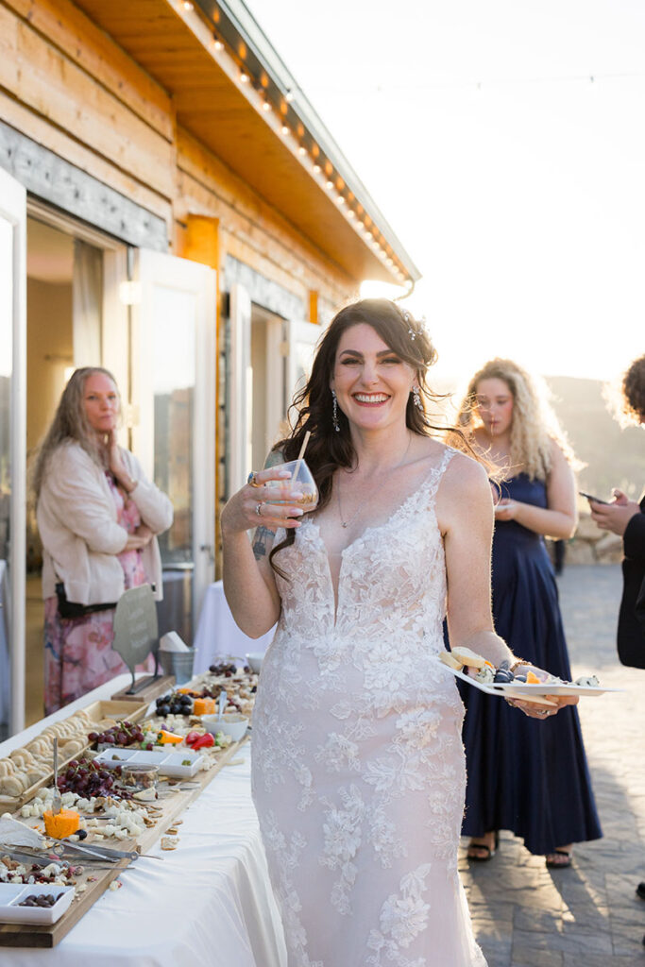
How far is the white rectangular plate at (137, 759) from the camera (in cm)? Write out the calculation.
Edge pixels: (95, 760), (203, 760)
Actual size ≈ 26.8 cm
Apparent size = 203 − 95 = 108 px
Focal length ≈ 990 px
Depth = focal length × actual size / apparent size = 990 × 26.8 / 108 = 245.7 cm
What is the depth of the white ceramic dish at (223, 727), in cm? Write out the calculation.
Edge pixels: (202, 724), (248, 724)
Actual size ≈ 12.9 cm
Apparent size = 248 − 202 = 46 px
Depth = focal length × actual size / apparent size = 990 × 12.9 / 46 = 277.6 cm
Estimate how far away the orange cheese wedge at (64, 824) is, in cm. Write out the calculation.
Edge pixels: (44, 824), (80, 824)
Actual size ≈ 7.2 cm
Apparent size = 80 − 44 = 36 px
Depth = focal length × actual size / apparent size = 990 × 7.2 / 36 = 198.0 cm
